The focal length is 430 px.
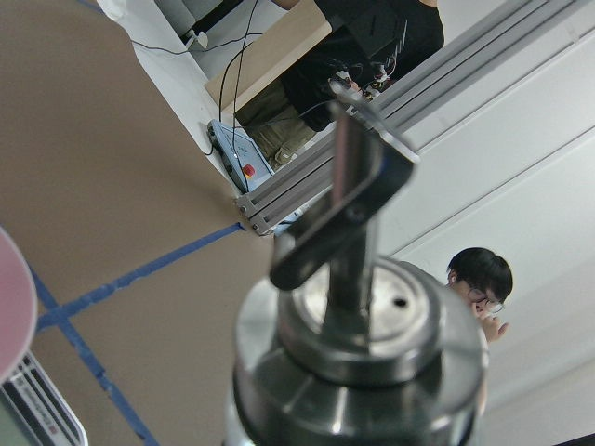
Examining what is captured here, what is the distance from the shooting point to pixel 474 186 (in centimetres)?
238.7

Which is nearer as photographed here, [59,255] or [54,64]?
[59,255]

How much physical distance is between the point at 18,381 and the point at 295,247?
0.179 m

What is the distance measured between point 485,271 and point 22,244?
4.682 ft

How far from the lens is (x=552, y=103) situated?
7.371ft

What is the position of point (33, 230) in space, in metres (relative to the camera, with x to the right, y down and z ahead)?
(-0.193, 0.007, 0.311)

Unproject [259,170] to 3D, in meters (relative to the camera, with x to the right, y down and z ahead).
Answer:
(-0.103, -0.136, 1.140)

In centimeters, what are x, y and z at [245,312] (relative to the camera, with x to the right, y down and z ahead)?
(-2.1, 3.6, 17.1)

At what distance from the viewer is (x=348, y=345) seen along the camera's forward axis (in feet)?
0.450

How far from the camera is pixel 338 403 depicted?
13.2cm

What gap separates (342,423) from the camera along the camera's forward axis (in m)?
0.127

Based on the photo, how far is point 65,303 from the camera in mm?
298

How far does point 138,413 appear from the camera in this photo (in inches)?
11.59

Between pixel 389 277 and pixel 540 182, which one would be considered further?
pixel 540 182

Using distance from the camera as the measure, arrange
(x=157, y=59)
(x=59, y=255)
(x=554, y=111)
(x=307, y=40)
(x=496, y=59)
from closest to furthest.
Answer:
(x=59, y=255) < (x=496, y=59) < (x=157, y=59) < (x=307, y=40) < (x=554, y=111)

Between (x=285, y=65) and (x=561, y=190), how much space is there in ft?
5.912

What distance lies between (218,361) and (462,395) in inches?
11.98

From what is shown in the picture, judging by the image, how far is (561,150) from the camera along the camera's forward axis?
226.9 cm

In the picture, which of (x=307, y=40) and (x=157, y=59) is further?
(x=307, y=40)

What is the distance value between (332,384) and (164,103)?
614 millimetres

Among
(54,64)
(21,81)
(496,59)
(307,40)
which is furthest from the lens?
(307,40)

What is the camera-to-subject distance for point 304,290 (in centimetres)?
15.9
